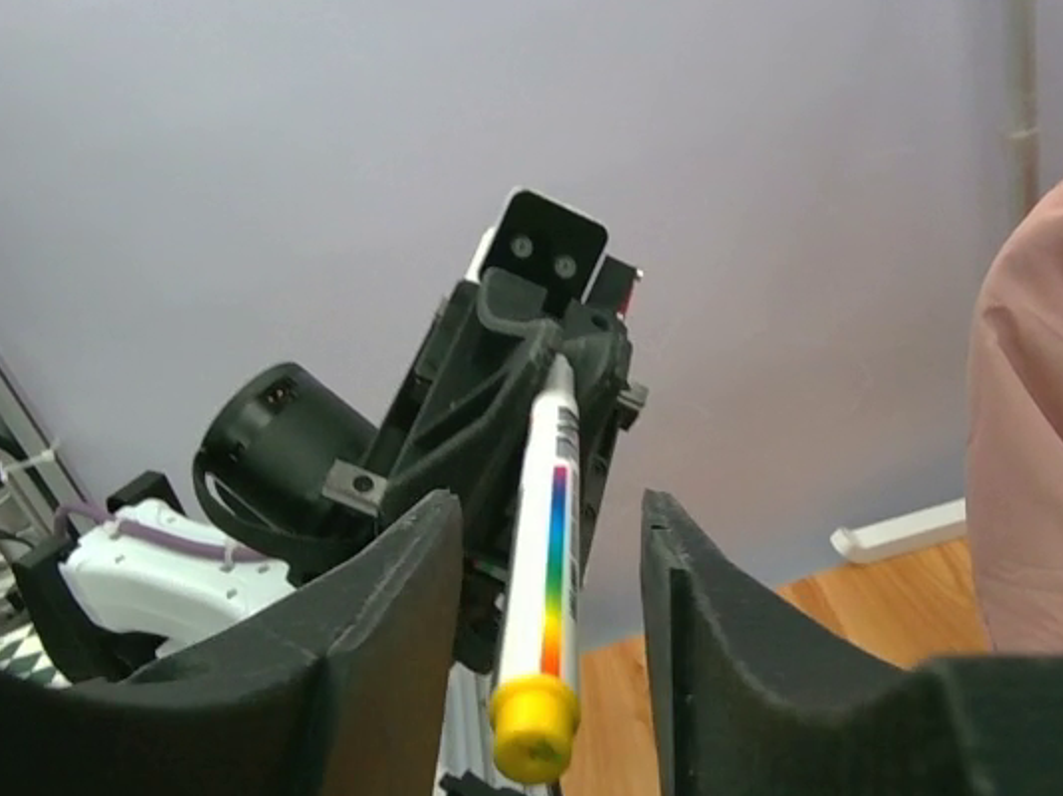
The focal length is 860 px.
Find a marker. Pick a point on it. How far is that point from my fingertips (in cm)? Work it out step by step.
Where the fingertips would meet: pixel (551, 511), depth ≈ 14.9 cm
Marker: pixel (538, 703), depth ≈ 10.5 cm
Forward = object depth - fingertip depth = 10.5 - 14.9 = -4.4 cm
Right of the fingertips ≈ 0.0 cm
Down from the fingertips ≈ 1.8 cm
Distance = sqrt(forward^2 + right^2 + down^2) = sqrt((-4.4)^2 + 0.0^2 + 1.8^2) = 4.8 cm
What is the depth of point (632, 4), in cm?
61.2
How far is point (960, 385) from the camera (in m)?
0.80
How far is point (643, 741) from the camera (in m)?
0.68
